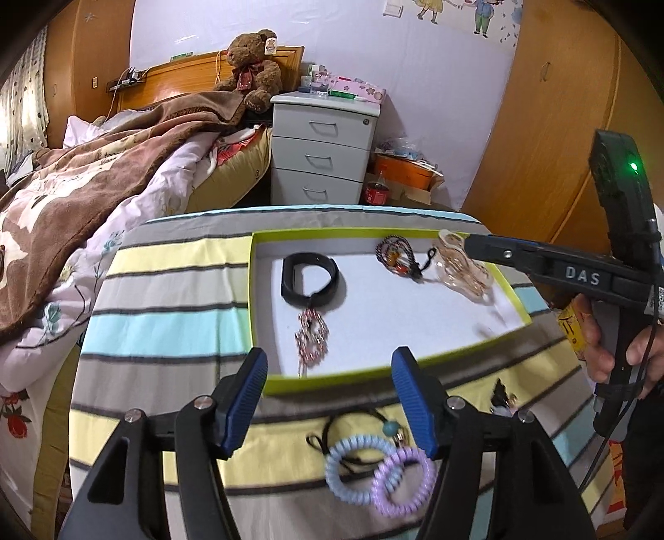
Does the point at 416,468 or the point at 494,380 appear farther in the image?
the point at 494,380

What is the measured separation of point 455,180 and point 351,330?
4.677 ft

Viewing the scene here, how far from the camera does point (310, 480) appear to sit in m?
0.133

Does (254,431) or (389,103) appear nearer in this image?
(254,431)

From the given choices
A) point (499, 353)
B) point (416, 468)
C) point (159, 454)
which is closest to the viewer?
point (159, 454)

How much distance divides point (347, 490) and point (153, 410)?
151mm

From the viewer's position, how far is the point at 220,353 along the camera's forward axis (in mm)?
186

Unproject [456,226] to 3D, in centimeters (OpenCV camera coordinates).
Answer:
(21.4, -9.9, 38.0)

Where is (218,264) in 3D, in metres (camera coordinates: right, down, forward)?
(-0.114, -0.022, 0.250)

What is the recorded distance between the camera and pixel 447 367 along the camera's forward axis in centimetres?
20.5

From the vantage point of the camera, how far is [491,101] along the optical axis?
871mm

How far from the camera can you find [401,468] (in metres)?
0.138

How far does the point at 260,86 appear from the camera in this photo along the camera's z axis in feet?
2.609

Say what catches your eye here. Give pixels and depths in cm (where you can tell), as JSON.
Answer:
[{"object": "pink beaded bracelet", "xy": [311, 339]}, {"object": "shallow white tray", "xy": [386, 328], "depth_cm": 22.4}, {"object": "purple coil hair tie", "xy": [405, 482]}, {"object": "pale blue coil hair tie", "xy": [357, 467]}, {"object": "black band", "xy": [309, 281]}, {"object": "rose-gold chain", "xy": [465, 266]}]

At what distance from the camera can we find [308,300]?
0.703 ft

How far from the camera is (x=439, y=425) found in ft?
0.220

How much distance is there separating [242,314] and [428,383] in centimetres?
17.1

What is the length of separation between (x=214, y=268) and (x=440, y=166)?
1.403 m
